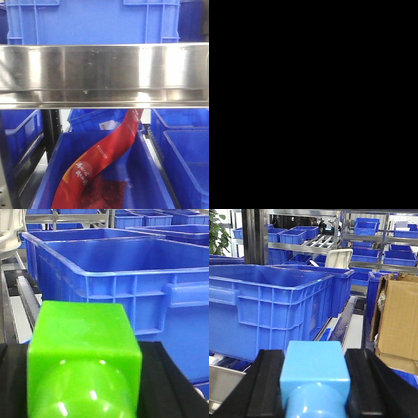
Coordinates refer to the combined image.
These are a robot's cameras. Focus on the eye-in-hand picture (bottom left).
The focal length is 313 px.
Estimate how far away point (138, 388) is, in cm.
8.9
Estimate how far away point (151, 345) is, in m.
0.11
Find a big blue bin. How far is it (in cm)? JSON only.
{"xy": [164, 294], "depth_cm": 37.9}
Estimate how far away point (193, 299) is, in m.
0.38
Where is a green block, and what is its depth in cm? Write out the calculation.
Pixel: (83, 346)
Edges: (27, 370), (141, 371)
Span in the image = √((141 - 27)² + (371 - 370)²) = 114 px
Physical span ≈ 3.2 cm
Distance from the camera = focal length × physical span / span in the image = 313 × 3.2 / 114 = 8.8 cm
